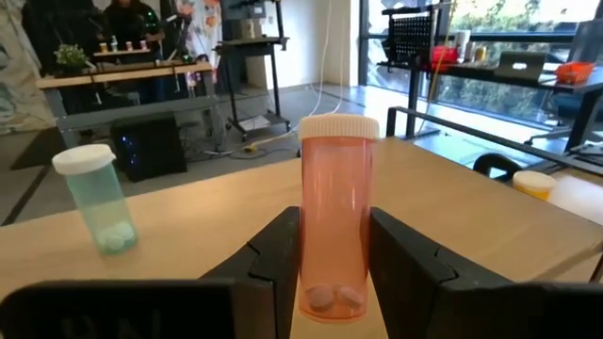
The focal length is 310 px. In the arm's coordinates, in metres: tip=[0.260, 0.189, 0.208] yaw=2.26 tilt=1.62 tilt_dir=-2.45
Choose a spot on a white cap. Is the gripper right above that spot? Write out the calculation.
White cap: pixel (338, 127)
Spot straight below the gripper: (332, 225)
Gap right in the picture ≈ 0.000 m
Gap up in the picture ≈ -0.004 m
Picture right, in the arm's axes = (cos(yaw), sin(yaw)) = (cos(2.26), sin(2.26)) = (-0.636, 0.772)
Picture up, in the arm's axes = (-sin(yaw), cos(yaw)) = (-0.772, -0.636)
Move = gap right * picture right + gap up * picture up = 0.000 * (-0.636, 0.772) + (-0.004) * (-0.772, -0.636) = (0.003, 0.003) m
Target = tip + move = (0.260, 0.189) + (0.003, 0.003) = (0.263, 0.192) m
Length of the move = sqrt(0.003^2 + 0.003^2) = 0.004 m
Lined up (within 0.02 m)? 0.004 < 0.02, so yes
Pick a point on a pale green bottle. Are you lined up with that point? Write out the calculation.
Pale green bottle: pixel (99, 197)
Spot straight below the gripper: (332, 225)
Gap right in the picture ≈ -0.124 m
Gap up in the picture ≈ 0.057 m
Picture right, in the arm's axes = (cos(yaw), sin(yaw)) = (cos(2.26), sin(2.26)) = (-0.636, 0.772)
Picture up, in the arm's axes = (-sin(yaw), cos(yaw)) = (-0.772, -0.636)
Move = gap right * picture right + gap up * picture up = -0.124 * (-0.636, 0.772) + 0.057 * (-0.772, -0.636) = (0.035, -0.132) m
Target = tip + move = (0.260, 0.189) + (0.035, -0.132) = (0.295, 0.057) m
Length of the move = sqrt(0.035^2 + (-0.132)^2) = 0.137 m
Lined up (within 0.02 m)? 0.137 >= 0.02, so no
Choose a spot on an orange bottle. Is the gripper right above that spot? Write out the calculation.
Orange bottle: pixel (532, 184)
Spot straight below the gripper: (332, 225)
Gap right in the picture ≈ 0.280 m
Gap up in the picture ≈ 0.266 m
Picture right, in the arm's axes = (cos(yaw), sin(yaw)) = (cos(2.26), sin(2.26)) = (-0.636, 0.772)
Picture up, in the arm's axes = (-sin(yaw), cos(yaw)) = (-0.772, -0.636)
Move = gap right * picture right + gap up * picture up = 0.280 * (-0.636, 0.772) + 0.266 * (-0.772, -0.636) = (-0.383, 0.047) m
Target = tip + move = (0.260, 0.189) + (-0.383, 0.047) = (-0.123, 0.236) m
Length of the move = sqrt((-0.383)^2 + 0.047^2) = 0.386 m
Lined up (within 0.02 m)? 0.386 >= 0.02, so no
